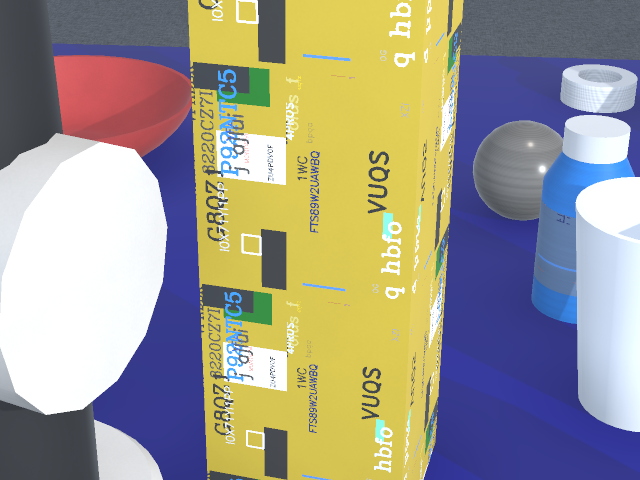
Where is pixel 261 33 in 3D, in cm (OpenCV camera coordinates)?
(-1.7, -6.1, 34.9)

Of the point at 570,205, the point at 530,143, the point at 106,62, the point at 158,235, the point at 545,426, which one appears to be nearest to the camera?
the point at 158,235

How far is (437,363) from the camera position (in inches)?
17.98

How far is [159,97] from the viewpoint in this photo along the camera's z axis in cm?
78.9

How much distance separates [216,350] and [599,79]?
55.2 cm

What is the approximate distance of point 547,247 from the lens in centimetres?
56.6

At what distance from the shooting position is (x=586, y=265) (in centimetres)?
47.2

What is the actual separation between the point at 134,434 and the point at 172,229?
0.642 feet

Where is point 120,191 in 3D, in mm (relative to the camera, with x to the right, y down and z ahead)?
(-58, -14, 343)

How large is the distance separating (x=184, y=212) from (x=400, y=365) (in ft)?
1.051

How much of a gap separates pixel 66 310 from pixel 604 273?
0.741 ft

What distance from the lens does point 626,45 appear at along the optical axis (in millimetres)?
3836

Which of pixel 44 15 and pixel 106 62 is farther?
pixel 106 62

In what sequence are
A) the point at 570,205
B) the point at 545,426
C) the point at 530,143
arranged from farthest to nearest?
the point at 530,143 → the point at 570,205 → the point at 545,426

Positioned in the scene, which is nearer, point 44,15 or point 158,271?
point 44,15

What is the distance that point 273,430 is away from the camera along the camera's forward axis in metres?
0.411

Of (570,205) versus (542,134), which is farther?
(542,134)

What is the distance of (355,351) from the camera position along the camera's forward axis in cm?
38.8

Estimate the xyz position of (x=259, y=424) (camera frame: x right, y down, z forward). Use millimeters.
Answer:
(-21, 65, 412)

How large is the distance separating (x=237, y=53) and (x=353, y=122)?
4.1cm

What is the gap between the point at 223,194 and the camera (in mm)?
376

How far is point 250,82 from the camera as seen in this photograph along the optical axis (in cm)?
35.7

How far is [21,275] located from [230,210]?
8.7 cm
